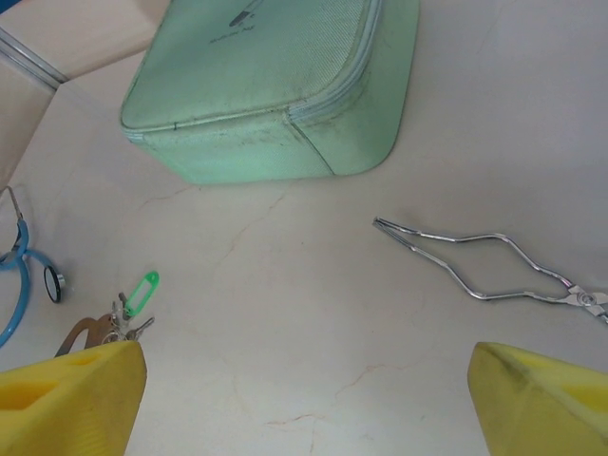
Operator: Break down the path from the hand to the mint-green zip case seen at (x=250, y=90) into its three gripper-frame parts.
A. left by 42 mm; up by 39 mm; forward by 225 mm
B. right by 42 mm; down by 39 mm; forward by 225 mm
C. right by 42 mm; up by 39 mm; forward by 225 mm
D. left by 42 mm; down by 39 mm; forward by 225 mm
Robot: A.
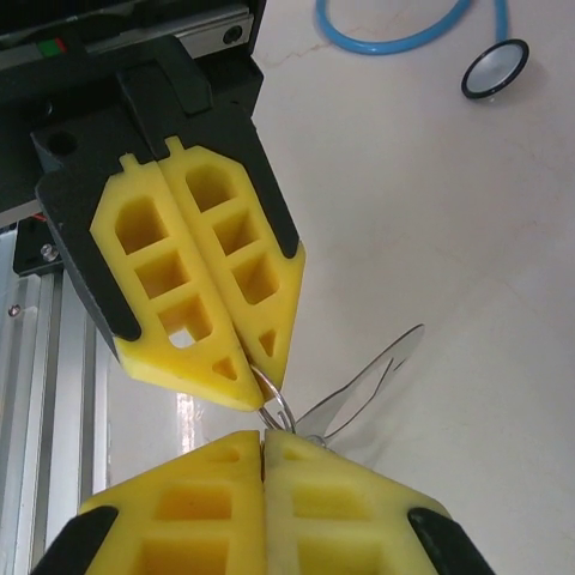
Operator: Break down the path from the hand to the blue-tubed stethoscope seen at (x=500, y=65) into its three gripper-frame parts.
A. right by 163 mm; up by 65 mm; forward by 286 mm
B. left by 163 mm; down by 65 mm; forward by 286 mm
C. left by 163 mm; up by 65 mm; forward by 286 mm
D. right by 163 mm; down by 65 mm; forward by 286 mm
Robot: A.
